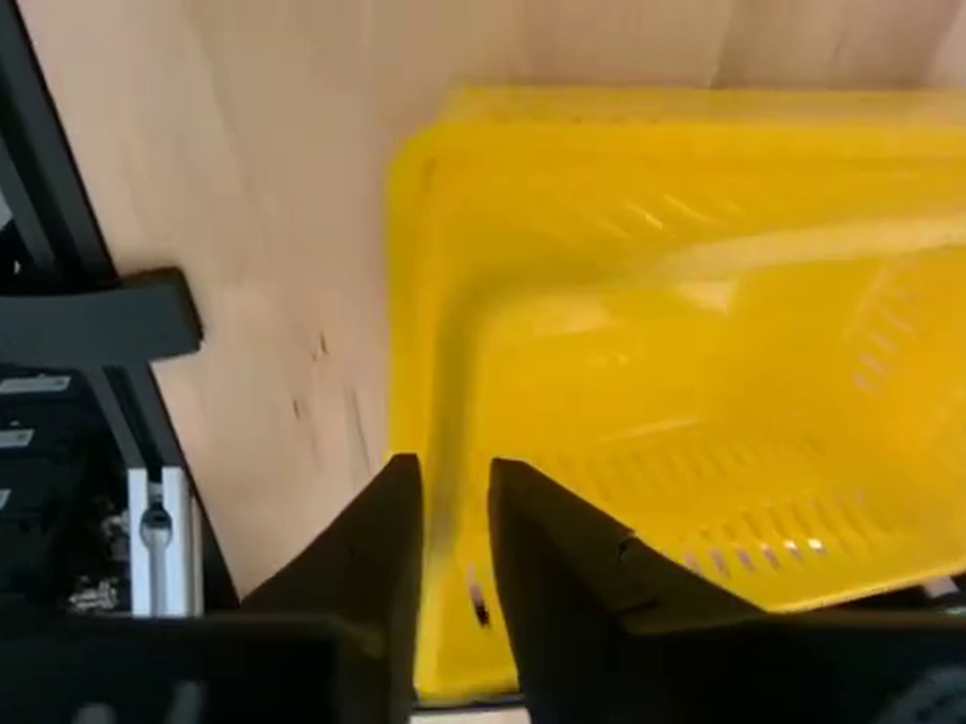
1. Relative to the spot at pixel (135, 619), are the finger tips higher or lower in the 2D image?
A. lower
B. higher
B. higher
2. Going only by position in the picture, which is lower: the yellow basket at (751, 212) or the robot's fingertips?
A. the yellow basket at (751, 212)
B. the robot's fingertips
B. the robot's fingertips
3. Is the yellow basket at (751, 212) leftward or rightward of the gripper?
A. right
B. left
A. right
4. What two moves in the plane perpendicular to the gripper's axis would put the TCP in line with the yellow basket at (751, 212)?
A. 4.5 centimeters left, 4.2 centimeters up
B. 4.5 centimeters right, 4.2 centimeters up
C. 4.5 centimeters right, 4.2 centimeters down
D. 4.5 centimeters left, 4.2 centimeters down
B. 4.5 centimeters right, 4.2 centimeters up
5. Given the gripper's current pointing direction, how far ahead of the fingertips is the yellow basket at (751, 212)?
1.0 centimeters.
